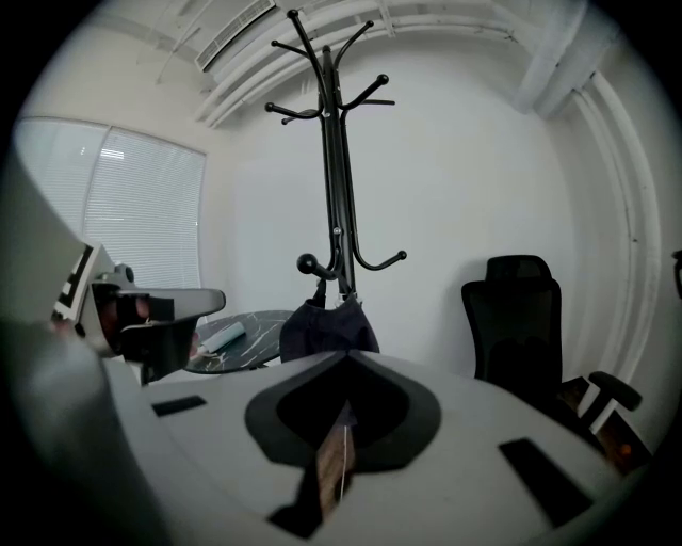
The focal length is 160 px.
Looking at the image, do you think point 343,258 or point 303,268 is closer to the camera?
point 303,268

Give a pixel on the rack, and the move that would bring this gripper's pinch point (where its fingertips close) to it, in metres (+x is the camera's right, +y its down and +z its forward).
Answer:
(340, 180), offset (0.001, -0.214, 0.156)

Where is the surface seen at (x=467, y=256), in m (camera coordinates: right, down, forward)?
(0.639, -0.078, 0.714)

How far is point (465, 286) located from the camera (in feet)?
2.262

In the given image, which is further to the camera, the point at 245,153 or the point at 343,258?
the point at 245,153

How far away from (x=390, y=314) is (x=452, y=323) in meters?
0.354

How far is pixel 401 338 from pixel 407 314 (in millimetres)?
154

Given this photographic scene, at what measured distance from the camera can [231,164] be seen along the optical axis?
48.94 inches

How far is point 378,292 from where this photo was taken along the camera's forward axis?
0.889 meters

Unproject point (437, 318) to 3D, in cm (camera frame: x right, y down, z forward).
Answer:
(51.3, 25.8, 79.4)

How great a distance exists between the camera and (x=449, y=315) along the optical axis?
30.35 inches

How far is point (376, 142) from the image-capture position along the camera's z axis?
2.668 feet

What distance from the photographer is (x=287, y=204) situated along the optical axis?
3.501 ft

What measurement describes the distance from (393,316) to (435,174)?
2.687 ft

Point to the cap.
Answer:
(327, 325)

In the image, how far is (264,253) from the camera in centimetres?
111.7

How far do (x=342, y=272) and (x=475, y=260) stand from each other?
810mm

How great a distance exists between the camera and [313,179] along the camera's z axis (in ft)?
3.296
